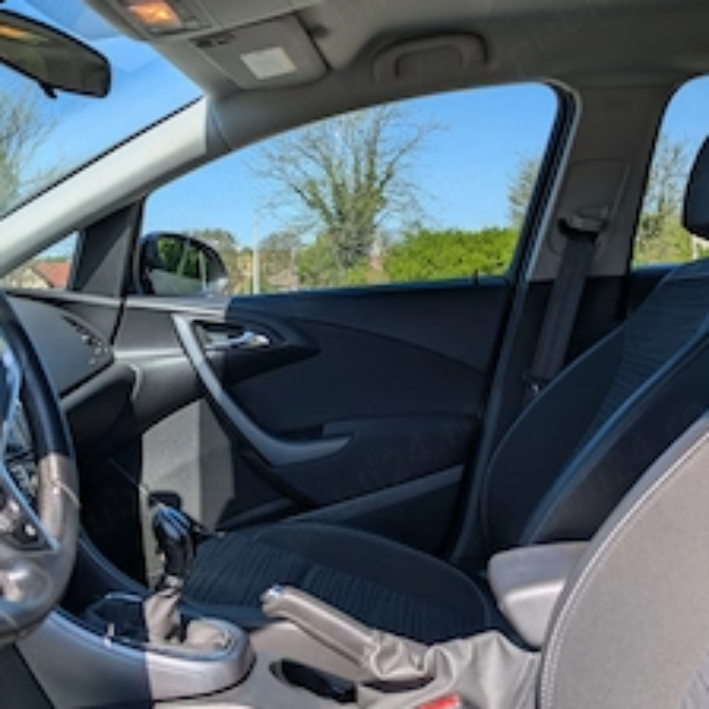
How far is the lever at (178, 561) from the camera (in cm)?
100.0
